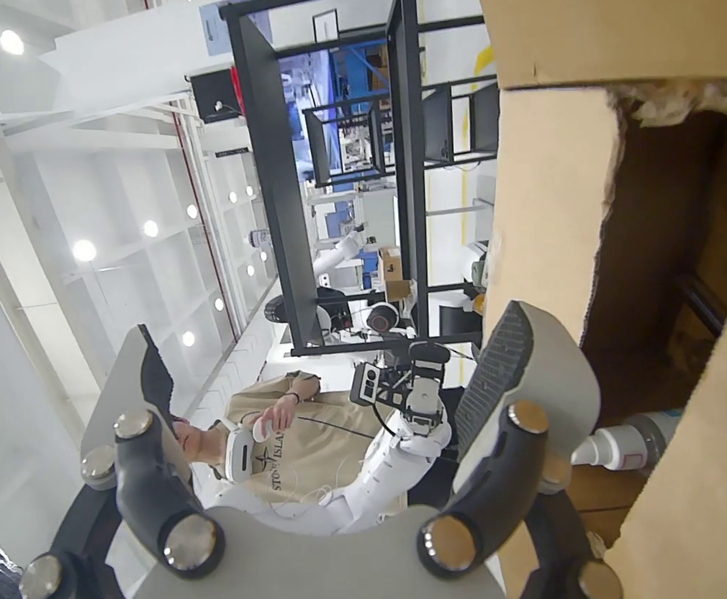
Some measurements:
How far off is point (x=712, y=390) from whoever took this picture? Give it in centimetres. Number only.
10.9

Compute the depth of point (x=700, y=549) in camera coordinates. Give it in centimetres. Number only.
11.6

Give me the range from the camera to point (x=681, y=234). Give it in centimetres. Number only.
27.8

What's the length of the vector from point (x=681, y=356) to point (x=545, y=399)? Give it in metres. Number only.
0.322

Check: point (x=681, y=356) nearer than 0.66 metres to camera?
yes

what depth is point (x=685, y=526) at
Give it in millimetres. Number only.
124

